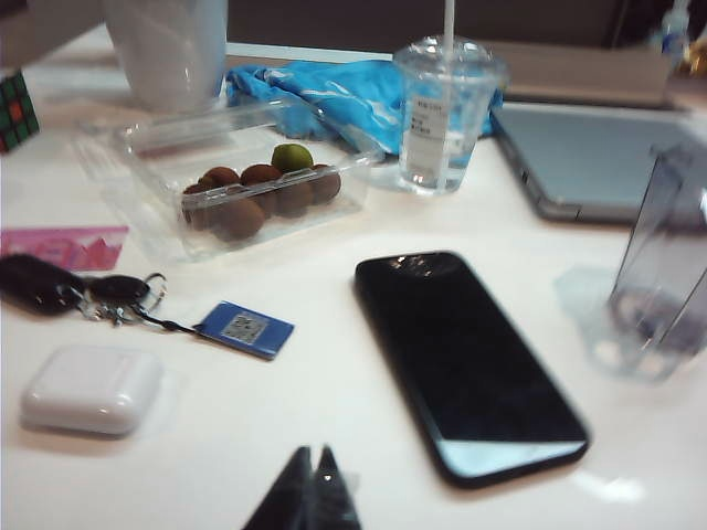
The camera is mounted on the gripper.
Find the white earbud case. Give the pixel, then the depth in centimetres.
[91, 388], 22.9 cm
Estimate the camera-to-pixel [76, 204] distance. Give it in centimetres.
38.8
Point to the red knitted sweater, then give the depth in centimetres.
Not found
